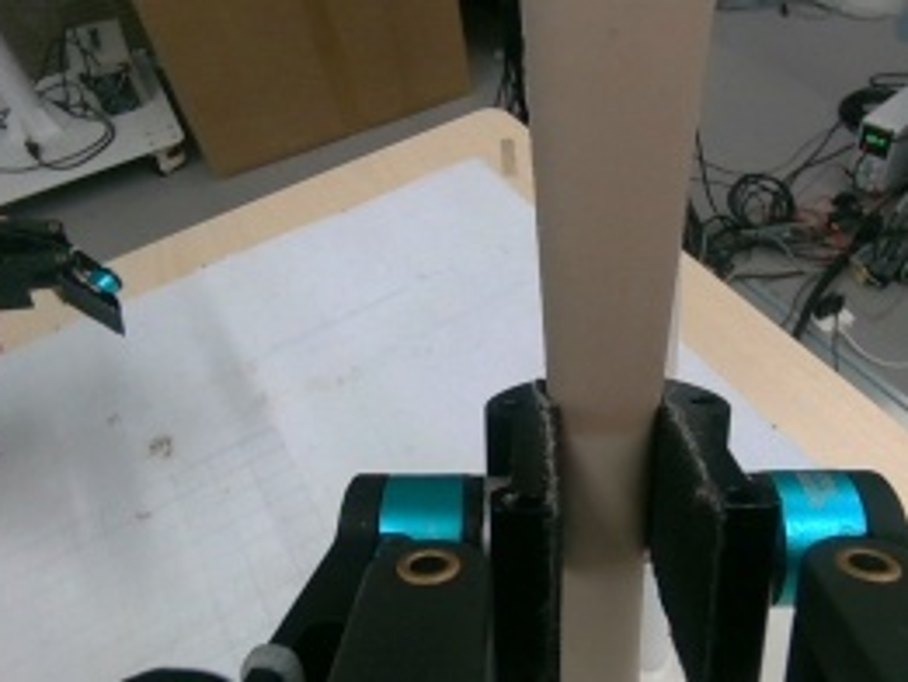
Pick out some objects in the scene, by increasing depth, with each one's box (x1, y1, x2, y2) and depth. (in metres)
- coiled black cable: [727, 174, 797, 226]; 1.701 m
- cardboard box: [136, 0, 470, 177]; 1.872 m

